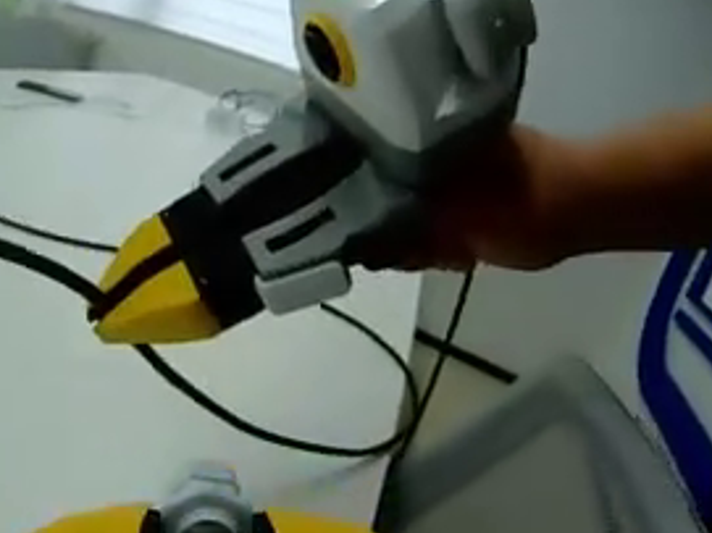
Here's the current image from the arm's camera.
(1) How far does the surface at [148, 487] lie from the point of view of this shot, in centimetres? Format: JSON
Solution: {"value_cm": 29.6}
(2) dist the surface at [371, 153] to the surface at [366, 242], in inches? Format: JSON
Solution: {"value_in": 1.5}
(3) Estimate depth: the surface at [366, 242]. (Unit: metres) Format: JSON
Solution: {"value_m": 0.196}
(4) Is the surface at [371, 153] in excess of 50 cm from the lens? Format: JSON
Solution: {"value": false}
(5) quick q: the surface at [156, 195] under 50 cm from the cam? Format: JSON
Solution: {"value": false}
